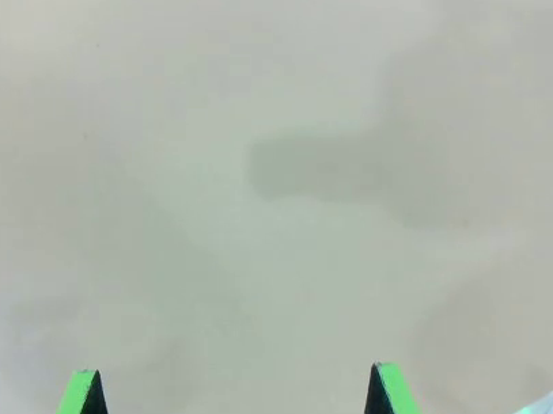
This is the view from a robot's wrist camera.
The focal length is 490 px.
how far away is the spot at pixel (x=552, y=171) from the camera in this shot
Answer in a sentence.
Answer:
The spot at pixel (x=552, y=171) lies at roughly 26.5 cm from the camera.
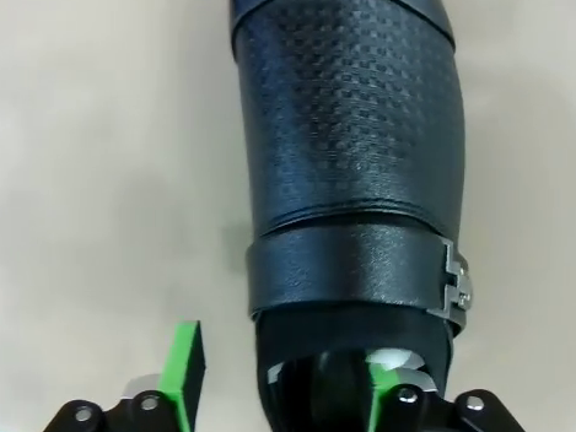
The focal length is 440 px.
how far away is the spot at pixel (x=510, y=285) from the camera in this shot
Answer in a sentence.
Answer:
The spot at pixel (x=510, y=285) lies at roughly 20.7 cm from the camera.
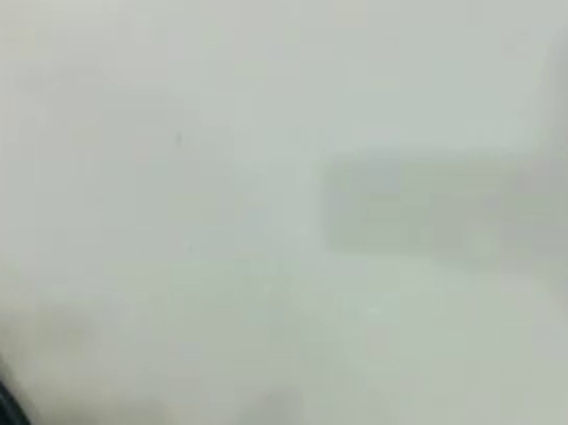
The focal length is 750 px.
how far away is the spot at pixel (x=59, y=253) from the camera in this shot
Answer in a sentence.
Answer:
The spot at pixel (x=59, y=253) lies at roughly 30.6 cm from the camera.
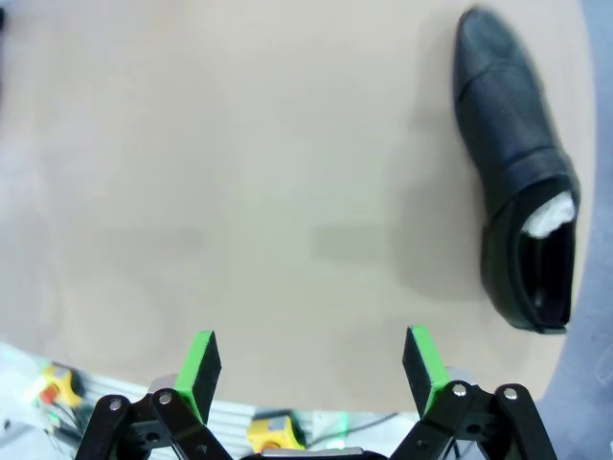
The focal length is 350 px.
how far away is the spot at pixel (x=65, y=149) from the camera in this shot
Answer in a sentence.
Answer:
The spot at pixel (x=65, y=149) lies at roughly 32.7 cm from the camera.
